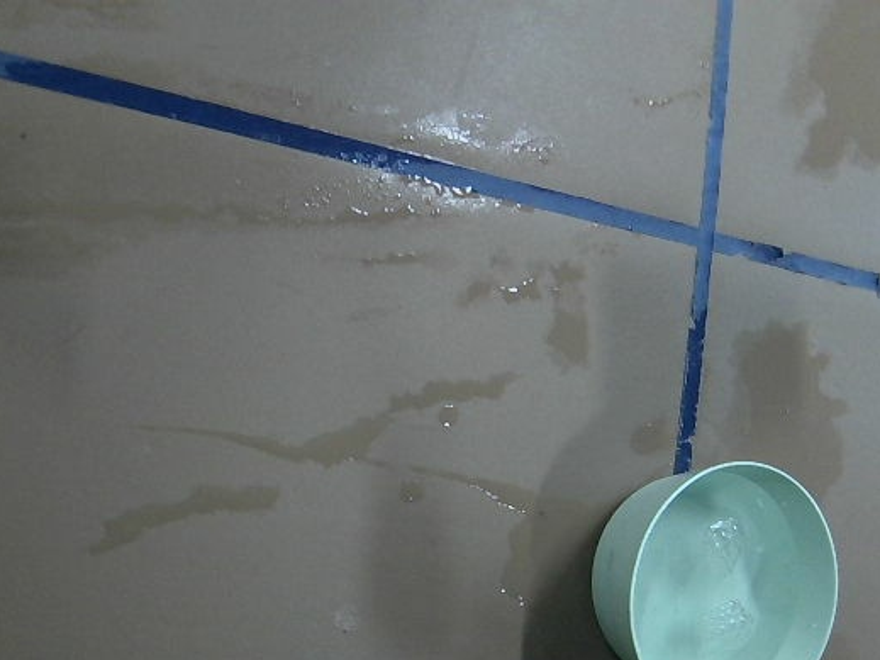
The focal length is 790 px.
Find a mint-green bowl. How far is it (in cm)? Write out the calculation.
Pixel: (716, 569)
Edges: (601, 626), (837, 569)
Size in pixels = √((837 - 601)² + (626 - 569)²) = 243 px
Real size ≈ 12.0 cm
Depth = focal length · real size / size in pixels = 790 · 12.0 / 243 = 39.0 cm
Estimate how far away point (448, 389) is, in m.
0.351
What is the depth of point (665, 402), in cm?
39.3
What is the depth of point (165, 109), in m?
0.307
